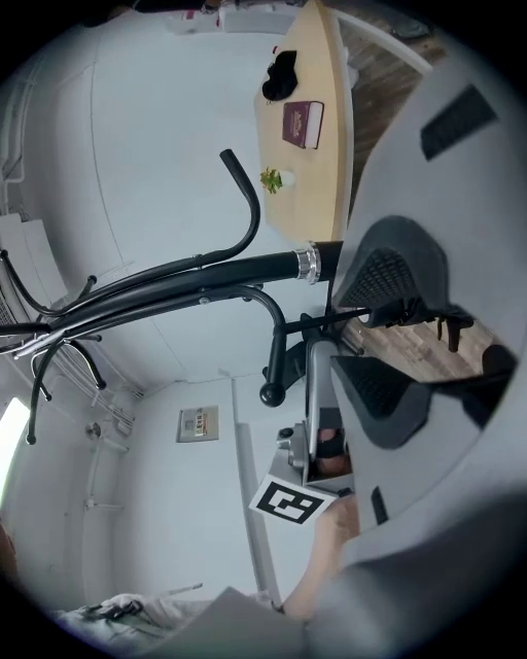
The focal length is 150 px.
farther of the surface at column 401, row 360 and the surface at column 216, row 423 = surface at column 216, row 423
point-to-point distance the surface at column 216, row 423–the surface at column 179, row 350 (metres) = 1.02
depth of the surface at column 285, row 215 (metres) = 0.72
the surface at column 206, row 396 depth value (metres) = 2.00
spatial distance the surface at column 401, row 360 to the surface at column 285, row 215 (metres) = 1.28
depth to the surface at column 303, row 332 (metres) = 1.74
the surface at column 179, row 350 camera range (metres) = 1.82
